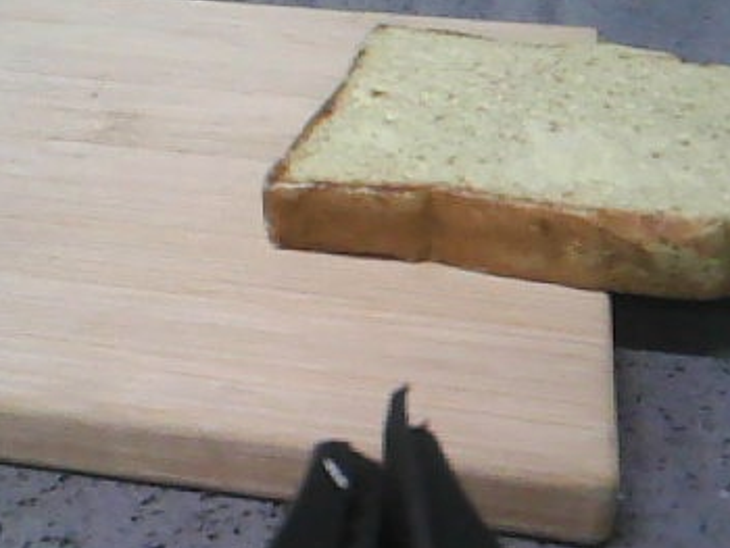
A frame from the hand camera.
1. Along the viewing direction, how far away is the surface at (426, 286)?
approx. 23.9 centimetres
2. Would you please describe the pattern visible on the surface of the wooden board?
The board has a pale wood grain with fine lines running along it.
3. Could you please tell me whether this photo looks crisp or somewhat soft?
The photo looks somewhat soft and grainy, with fine detail a little blurred.
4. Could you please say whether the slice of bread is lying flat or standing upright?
The slice of bread is lying flat, with part of it hanging over the edge of the board.
